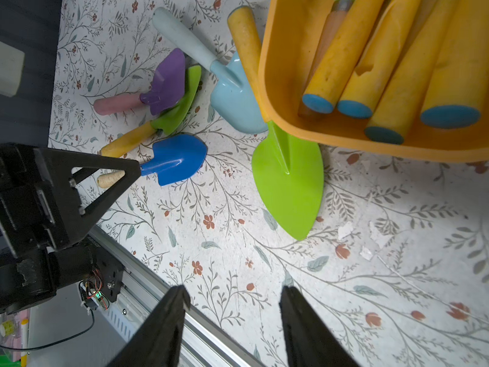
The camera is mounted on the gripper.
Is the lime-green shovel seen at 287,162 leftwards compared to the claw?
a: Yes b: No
b
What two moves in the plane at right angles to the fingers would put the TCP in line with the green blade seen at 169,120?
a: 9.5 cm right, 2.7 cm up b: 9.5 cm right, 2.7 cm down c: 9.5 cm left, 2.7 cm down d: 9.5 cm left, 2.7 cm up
d
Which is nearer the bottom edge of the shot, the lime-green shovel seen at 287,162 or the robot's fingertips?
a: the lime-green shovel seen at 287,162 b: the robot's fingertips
b
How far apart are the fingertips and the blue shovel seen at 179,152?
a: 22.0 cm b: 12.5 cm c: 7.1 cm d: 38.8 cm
a
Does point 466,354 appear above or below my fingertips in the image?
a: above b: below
b
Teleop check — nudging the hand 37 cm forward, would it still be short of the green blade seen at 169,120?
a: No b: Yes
a
